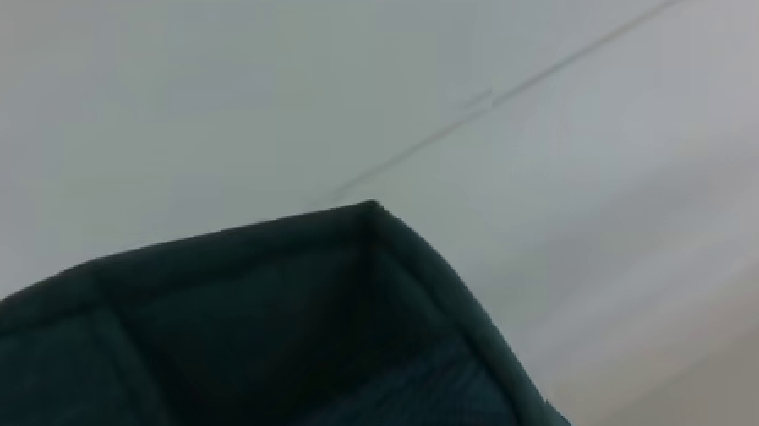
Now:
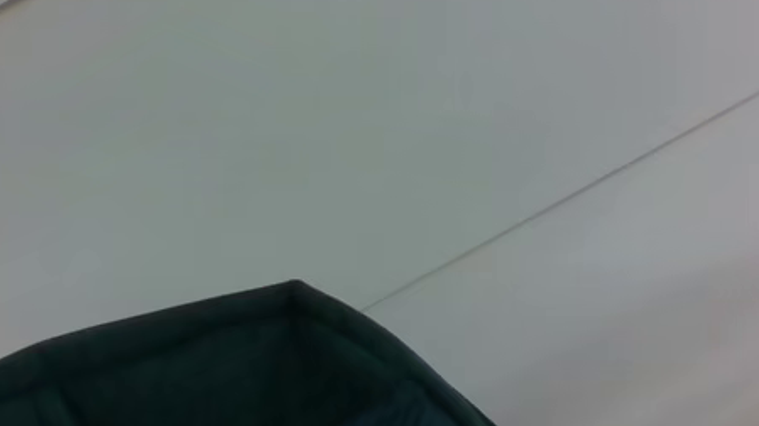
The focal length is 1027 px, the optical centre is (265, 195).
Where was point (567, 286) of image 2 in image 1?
[516, 179]
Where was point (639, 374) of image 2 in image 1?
[586, 266]
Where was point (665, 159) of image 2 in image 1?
[616, 47]
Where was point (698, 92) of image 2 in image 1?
out of view
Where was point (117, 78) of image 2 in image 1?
out of view
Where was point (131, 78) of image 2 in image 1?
out of view
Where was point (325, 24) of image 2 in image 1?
out of view
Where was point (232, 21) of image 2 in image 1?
out of view
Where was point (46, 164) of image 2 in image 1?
out of view
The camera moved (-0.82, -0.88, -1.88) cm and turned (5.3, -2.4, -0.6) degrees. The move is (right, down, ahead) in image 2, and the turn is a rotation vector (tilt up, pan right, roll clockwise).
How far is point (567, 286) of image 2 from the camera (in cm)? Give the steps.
Same point in image 1: (516, 179)
Lens distortion: small
Corrected for the turn = (516, 179) rotated by (-5.3, 2.4, 0.6) degrees = (563, 277)
Disparity in y = 277 − 286 = -9 px, too small to triangulate
Depth ≈ 83.4 cm
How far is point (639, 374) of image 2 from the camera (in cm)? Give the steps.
Same point in image 1: (586, 266)
Lens distortion: small
Corrected for the turn = (586, 266) rotated by (-5.3, 2.4, 0.6) degrees = (636, 368)
Disparity in y = 368 − 374 = -6 px, too small to triangulate
Depth ≈ 105.6 cm
